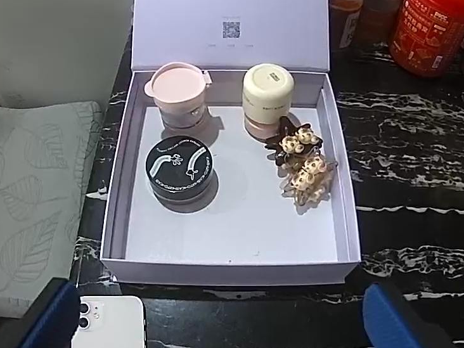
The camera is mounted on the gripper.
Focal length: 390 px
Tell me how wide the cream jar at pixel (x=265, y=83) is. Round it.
It's about 5 cm across.
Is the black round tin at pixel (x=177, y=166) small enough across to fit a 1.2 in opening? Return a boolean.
False
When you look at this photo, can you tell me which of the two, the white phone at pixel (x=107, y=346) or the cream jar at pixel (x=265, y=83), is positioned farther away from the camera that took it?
The cream jar is further away.
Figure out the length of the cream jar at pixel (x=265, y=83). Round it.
8 cm.
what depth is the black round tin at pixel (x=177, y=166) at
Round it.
Looks like 38 cm.
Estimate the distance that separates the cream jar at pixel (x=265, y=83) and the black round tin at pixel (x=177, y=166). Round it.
Somewhere around 12 cm.
